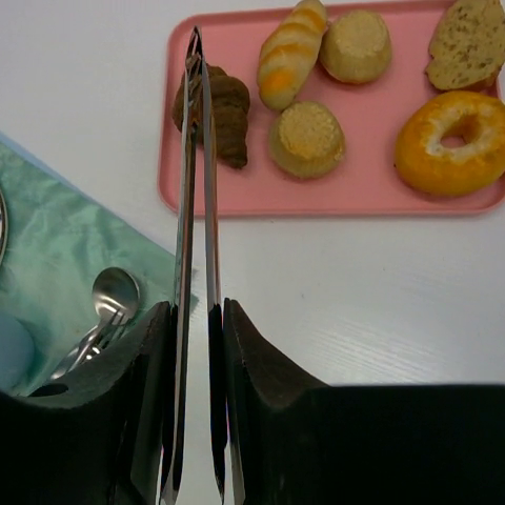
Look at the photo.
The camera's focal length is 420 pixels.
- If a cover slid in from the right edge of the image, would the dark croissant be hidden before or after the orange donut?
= after
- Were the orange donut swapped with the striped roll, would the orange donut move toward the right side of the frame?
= no
